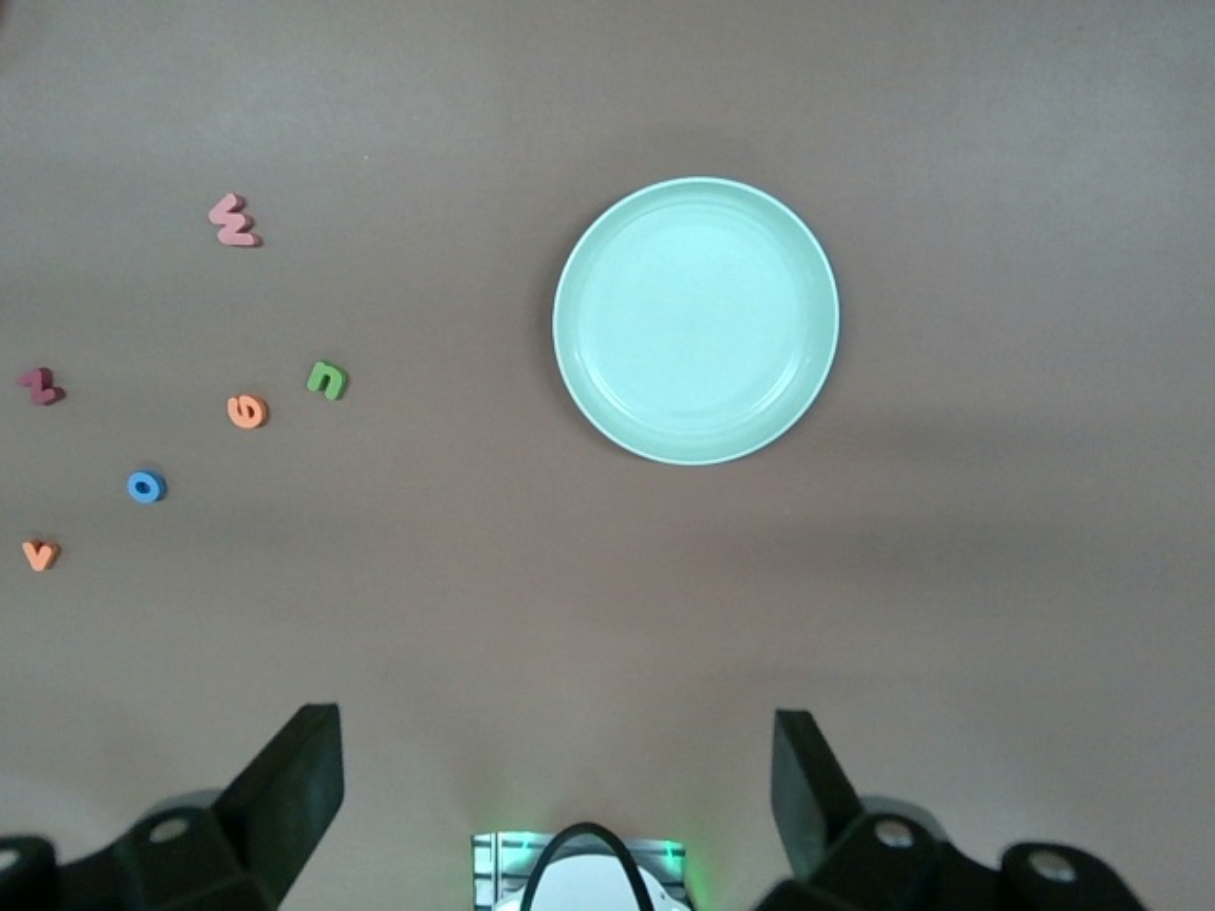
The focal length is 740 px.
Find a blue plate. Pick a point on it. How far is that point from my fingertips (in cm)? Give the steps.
Where the fingertips would meet: pixel (563, 725), depth ≈ 16.4 cm
Blue plate: pixel (697, 298), depth ≈ 52.6 cm
Forward = object depth - fingertip depth = 52.6 - 16.4 = 36.2 cm
Right of the fingertips ≈ 7.2 cm
Down from the fingertips ≈ -17.4 cm
Total distance = sqrt(forward^2 + right^2 + down^2) = sqrt(36.2^2 + 7.2^2 + (-17.4)^2) = 40.8 cm
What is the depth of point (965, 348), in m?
0.538
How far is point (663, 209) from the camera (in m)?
0.503
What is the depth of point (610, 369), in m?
0.541
